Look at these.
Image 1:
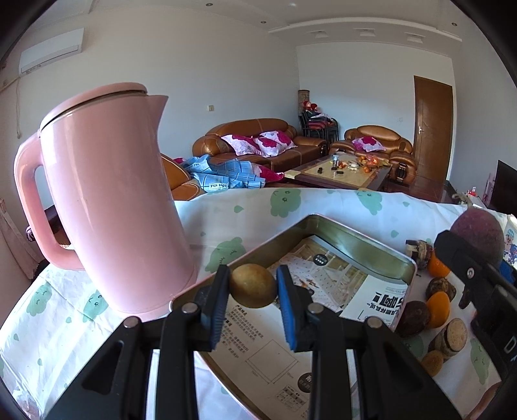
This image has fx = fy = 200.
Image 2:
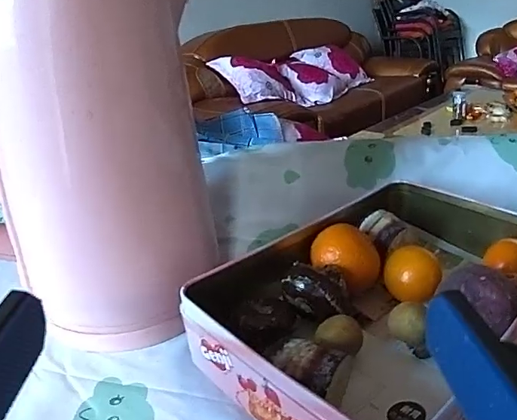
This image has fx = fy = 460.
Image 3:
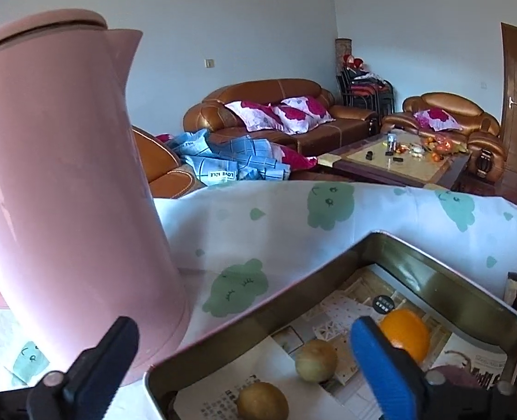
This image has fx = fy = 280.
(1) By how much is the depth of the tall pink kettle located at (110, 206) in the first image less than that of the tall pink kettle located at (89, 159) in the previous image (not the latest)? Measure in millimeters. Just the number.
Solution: 100
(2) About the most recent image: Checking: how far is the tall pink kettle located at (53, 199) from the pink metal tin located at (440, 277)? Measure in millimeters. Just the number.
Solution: 250
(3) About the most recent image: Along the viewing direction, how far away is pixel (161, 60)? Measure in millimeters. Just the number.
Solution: 2152
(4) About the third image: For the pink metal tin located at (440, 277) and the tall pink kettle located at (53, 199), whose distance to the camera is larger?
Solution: pink metal tin
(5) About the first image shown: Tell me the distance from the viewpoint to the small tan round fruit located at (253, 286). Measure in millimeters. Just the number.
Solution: 103
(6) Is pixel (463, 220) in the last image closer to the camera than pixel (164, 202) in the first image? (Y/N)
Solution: N
